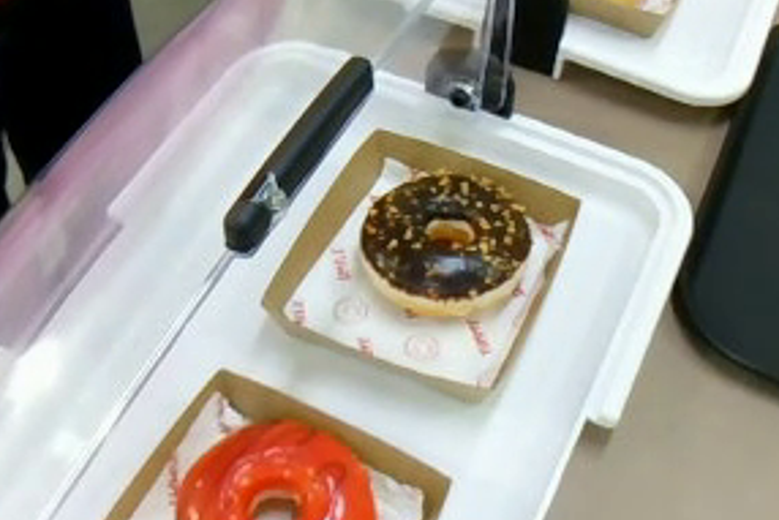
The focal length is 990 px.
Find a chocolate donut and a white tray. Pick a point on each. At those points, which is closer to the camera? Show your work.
Chocolate donut: pixel (448, 235), depth ≈ 53.4 cm
White tray: pixel (701, 58), depth ≈ 66.4 cm
Depths: 53.4 < 66.4
Closer: chocolate donut
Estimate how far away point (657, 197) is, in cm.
57.1
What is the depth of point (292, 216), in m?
0.565
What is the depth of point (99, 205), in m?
0.345
